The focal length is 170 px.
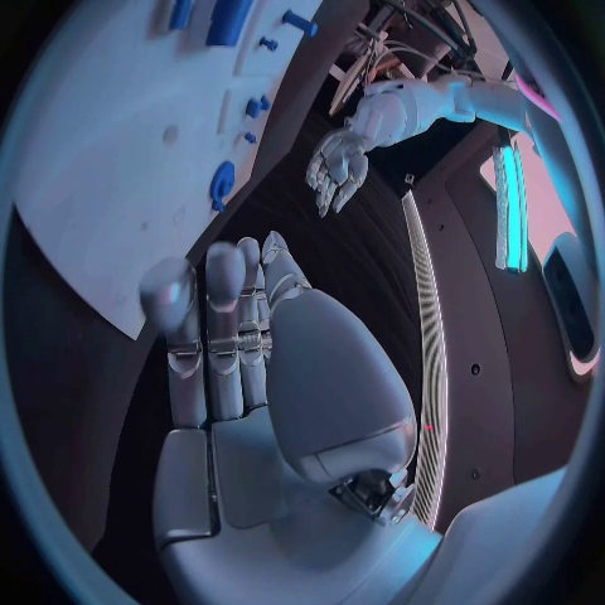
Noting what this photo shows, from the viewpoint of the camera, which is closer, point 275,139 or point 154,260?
point 154,260

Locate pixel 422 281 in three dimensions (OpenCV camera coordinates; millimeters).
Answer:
(1608, -202, 1827)

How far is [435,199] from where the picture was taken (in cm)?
192.2

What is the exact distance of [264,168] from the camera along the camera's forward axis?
50.2 cm

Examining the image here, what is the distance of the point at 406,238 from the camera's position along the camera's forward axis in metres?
2.14

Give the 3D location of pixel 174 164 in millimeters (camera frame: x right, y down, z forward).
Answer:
(-131, -117, 130)

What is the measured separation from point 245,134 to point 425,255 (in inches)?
97.95

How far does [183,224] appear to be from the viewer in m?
0.21

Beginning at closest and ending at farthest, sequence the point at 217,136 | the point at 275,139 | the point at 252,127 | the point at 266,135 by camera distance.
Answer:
the point at 217,136, the point at 252,127, the point at 266,135, the point at 275,139

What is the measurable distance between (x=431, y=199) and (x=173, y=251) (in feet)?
10.33

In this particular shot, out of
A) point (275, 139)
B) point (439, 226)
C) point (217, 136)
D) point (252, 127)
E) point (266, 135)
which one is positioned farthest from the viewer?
point (439, 226)

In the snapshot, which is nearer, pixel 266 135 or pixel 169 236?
pixel 169 236

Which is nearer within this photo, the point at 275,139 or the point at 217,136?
the point at 217,136

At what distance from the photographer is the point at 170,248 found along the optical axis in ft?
0.69

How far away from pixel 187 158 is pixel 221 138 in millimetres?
66

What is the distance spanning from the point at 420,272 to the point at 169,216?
8.203 ft

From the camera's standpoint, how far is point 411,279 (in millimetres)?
1803

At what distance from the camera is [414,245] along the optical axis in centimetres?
212.9

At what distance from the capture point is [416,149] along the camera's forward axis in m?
1.96

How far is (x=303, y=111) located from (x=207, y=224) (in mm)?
542

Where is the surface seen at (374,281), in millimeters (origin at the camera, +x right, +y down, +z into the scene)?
(625, -127, 1285)

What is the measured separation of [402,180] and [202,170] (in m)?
3.41

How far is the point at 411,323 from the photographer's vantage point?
4.900ft
